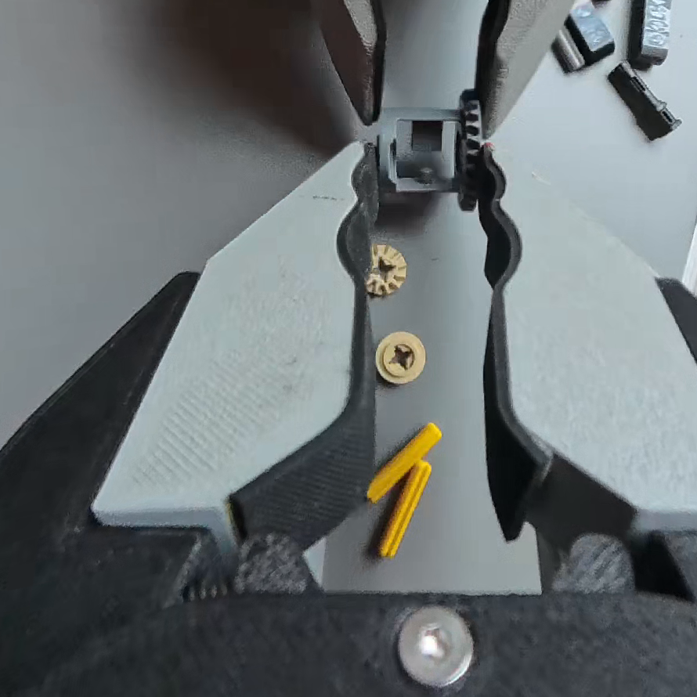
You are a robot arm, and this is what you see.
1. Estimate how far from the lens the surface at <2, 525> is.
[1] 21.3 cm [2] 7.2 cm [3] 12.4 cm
[2]
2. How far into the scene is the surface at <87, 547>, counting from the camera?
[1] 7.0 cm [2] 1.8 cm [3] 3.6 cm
[1]
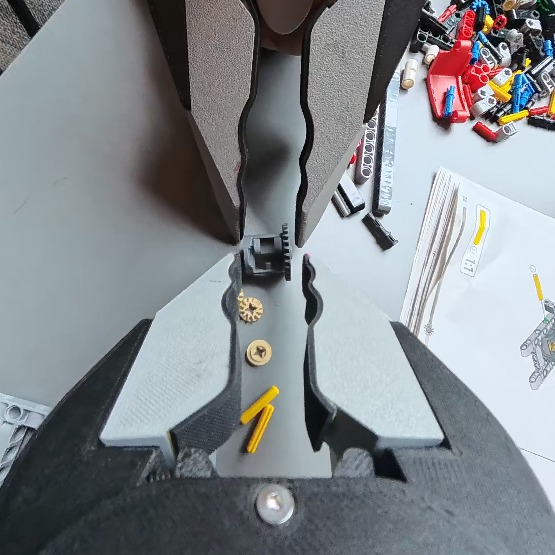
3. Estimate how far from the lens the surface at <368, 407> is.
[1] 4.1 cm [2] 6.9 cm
[2]
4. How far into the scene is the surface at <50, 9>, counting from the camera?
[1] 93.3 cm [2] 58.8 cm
[1]
